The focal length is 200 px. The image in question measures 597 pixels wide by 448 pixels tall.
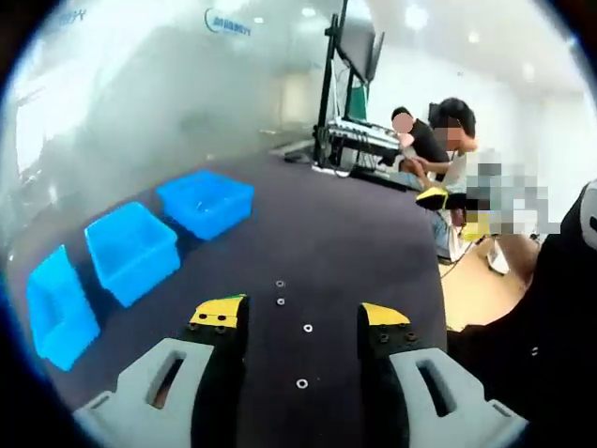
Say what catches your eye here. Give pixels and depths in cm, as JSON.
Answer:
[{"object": "dark worktop", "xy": [356, 243], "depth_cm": 31.3}]

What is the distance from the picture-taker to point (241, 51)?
0.507m

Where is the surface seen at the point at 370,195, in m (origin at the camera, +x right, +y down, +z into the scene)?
(0.183, -0.071, 0.484)

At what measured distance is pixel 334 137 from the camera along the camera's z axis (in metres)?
0.644

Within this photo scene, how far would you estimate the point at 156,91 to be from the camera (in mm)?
334

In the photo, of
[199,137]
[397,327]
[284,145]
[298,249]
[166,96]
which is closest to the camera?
[397,327]

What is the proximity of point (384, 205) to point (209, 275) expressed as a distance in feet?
1.316

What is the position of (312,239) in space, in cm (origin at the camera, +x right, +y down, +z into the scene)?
(2.1, 2.4, 31.6)

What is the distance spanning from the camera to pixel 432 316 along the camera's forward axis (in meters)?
0.192

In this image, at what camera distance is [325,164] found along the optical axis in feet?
2.026

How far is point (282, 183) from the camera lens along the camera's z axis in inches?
19.52

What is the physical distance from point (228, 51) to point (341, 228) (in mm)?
691

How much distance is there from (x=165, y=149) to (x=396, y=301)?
25.15 inches

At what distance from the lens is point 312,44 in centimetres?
86.4

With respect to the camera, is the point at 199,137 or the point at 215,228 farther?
the point at 199,137

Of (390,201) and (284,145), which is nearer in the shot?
(390,201)

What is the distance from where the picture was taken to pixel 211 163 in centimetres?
60.9

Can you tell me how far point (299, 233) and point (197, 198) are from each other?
0.234 metres
